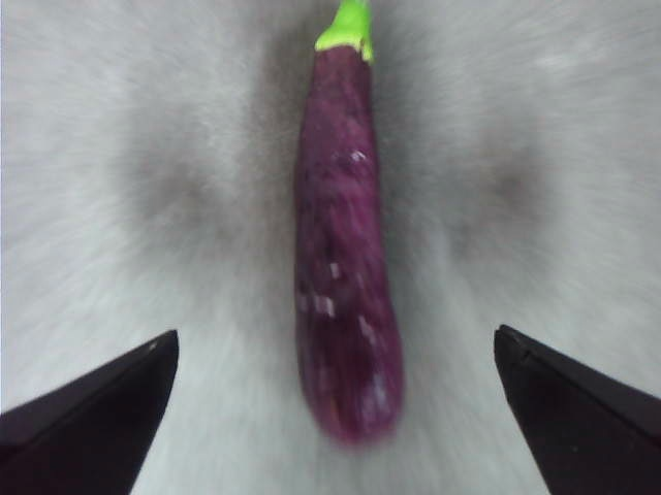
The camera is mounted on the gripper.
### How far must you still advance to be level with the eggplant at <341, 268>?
That'd be 4.5 cm.

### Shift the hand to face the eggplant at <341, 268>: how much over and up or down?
0.1 cm to the right and 0.4 cm up in the gripper's frame.

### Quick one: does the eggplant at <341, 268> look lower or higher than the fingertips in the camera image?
The eggplant at <341, 268> is higher in the camera image.

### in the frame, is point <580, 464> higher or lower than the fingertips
Point <580, 464> is lower in the frame.

